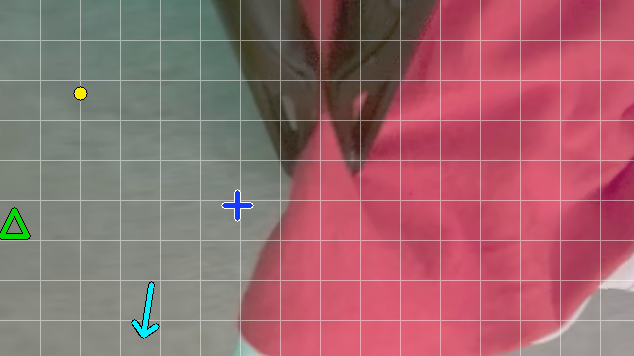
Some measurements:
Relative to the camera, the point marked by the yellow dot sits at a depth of 0.158 m.
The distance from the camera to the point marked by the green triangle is 0.173 m.
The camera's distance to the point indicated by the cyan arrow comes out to 0.200 m.
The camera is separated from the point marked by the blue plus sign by 0.179 m.
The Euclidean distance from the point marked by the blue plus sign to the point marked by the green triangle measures 0.072 m.
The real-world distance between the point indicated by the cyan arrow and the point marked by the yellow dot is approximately 0.094 m.
